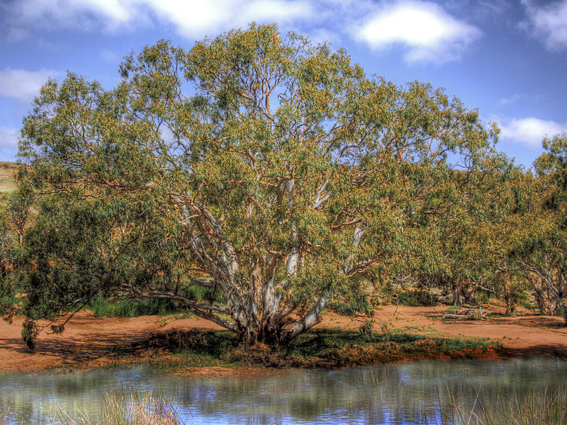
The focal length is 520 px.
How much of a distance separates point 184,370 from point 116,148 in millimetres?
6780

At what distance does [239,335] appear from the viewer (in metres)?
18.0

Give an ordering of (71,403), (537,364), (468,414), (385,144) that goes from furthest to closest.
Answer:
(385,144), (537,364), (71,403), (468,414)

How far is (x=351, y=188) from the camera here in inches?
696

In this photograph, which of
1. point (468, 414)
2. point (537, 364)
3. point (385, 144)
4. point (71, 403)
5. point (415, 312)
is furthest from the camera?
point (415, 312)

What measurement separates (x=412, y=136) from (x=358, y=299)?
7345mm

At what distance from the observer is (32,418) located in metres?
9.17

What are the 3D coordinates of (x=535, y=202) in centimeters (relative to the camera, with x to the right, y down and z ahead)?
(1343, -55, 2789)

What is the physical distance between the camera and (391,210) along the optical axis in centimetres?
1674

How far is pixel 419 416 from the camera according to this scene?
30.3ft

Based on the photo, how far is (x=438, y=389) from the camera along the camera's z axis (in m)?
11.6

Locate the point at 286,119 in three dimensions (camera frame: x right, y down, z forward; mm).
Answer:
(100, -2978, 16597)

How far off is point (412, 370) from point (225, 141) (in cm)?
922

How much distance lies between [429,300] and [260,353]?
22891 millimetres

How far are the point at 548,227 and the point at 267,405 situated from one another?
16388 millimetres

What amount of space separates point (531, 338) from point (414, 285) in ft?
60.9

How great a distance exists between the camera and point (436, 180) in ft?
61.4

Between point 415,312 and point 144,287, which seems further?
point 415,312

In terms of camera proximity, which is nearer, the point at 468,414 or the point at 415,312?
the point at 468,414

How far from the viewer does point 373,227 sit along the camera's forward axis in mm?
15304

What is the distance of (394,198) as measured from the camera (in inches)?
659

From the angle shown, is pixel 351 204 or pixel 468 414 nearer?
pixel 468 414

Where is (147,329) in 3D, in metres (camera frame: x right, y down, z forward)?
(-6.95, 5.93, 26.34)
